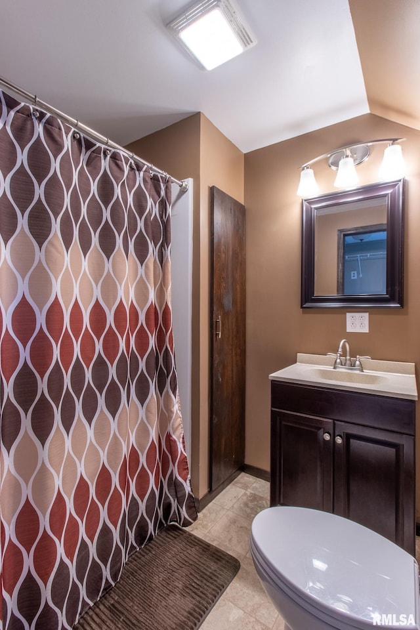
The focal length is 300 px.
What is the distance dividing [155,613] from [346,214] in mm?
2255

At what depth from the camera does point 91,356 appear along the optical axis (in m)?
1.31

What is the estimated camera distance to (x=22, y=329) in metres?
1.08

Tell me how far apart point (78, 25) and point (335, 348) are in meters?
2.10

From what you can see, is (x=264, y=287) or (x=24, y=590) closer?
(x=24, y=590)

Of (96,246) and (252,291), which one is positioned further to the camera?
(252,291)

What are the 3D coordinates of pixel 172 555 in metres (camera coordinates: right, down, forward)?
(-0.19, 1.22, 1.52)

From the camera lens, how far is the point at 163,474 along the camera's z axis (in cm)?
173

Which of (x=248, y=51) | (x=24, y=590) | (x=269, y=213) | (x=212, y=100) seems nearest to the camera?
(x=24, y=590)

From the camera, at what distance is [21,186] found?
109cm

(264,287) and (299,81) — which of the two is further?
(264,287)

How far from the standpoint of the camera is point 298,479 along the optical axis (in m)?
1.59

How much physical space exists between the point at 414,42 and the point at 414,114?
519 mm

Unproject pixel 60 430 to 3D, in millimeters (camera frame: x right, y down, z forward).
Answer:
(-592, 457, 1190)

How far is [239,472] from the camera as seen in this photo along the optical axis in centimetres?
228

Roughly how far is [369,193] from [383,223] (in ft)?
0.67

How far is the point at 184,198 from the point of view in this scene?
185 centimetres

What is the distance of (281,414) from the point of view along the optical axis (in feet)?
5.41

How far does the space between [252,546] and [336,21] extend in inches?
81.6

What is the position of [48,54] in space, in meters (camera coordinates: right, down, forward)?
(-0.76, -1.23, 1.42)

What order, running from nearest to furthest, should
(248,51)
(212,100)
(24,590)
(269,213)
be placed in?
1. (24,590)
2. (248,51)
3. (212,100)
4. (269,213)

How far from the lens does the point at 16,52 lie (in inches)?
55.6

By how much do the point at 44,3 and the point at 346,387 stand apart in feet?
6.79
